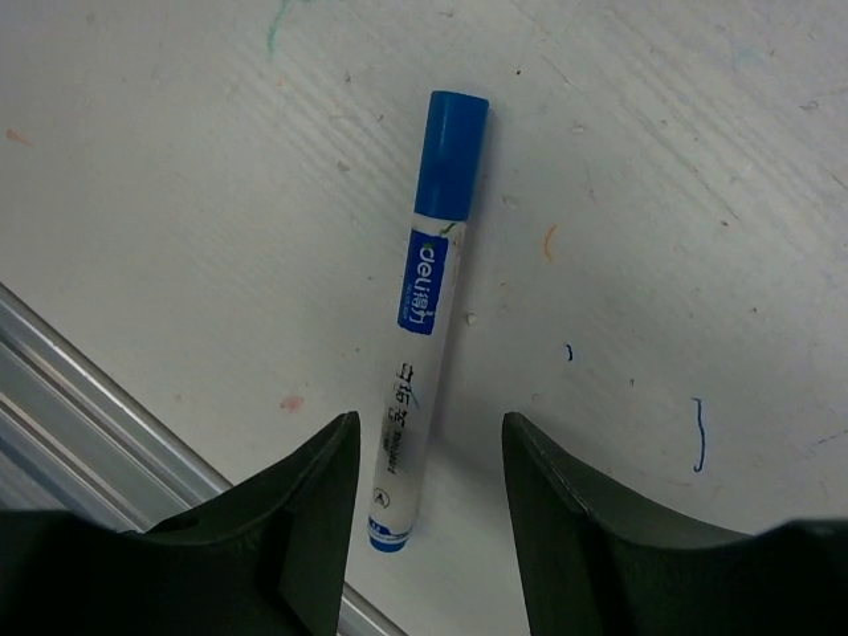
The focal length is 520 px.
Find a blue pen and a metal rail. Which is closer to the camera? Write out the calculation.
Blue pen: at (418, 358), depth ≈ 15.0 cm
Metal rail: at (53, 384), depth ≈ 20.3 cm
Comparison: 15.0 < 20.3
Answer: blue pen
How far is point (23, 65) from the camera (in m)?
0.167
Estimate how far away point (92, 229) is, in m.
0.180
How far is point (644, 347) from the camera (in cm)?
14.6
